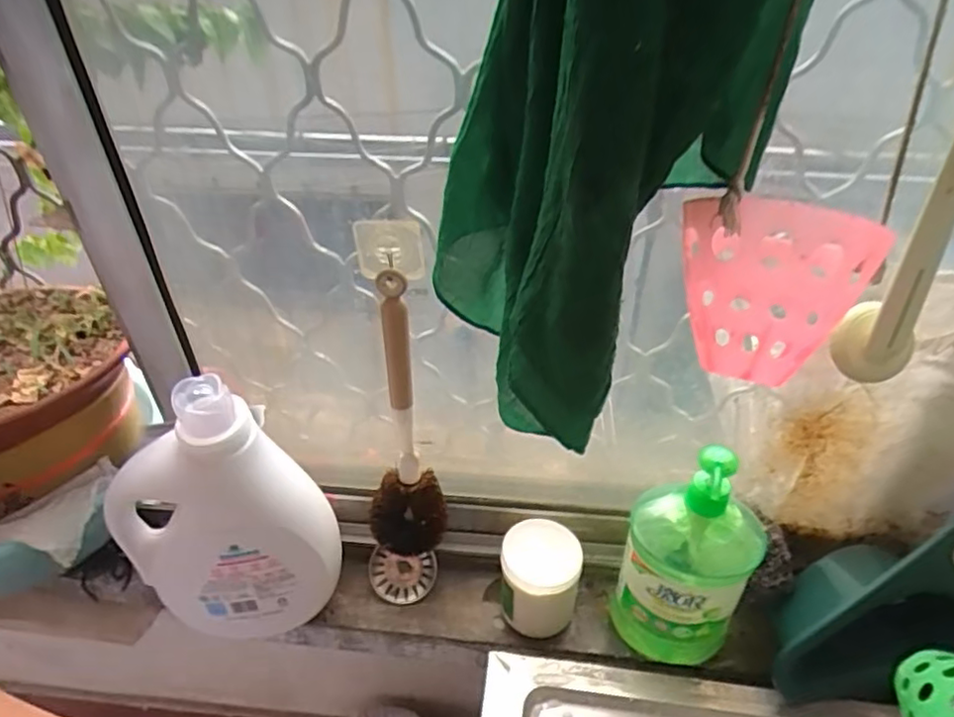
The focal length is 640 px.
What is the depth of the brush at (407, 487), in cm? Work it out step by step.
Edge pixels: (403, 274), (403, 555)
True size across the line of sight ≈ 26.7 cm
Size in pixels = 555 - 274 = 281 px
Distance = focal length × true size / size in pixels = 640 × 26.7 / 281 = 60.8 cm
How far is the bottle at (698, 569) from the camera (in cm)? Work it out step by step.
Edge pixels: (735, 454), (640, 655)
True size across the line of sight ≈ 21.0 cm
Size in pixels = √((735 - 640)² + (655 - 454)²) = 222 px
Distance = focal length × true size / size in pixels = 640 × 21.0 / 222 = 60.5 cm
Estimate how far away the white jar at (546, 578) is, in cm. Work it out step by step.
Edge pixels: (541, 518), (541, 639)
True size across the line of sight ≈ 12.8 cm
Size in pixels = 639 - 518 = 121 px
Distance = focal length × true size / size in pixels = 640 × 12.8 / 121 = 67.7 cm
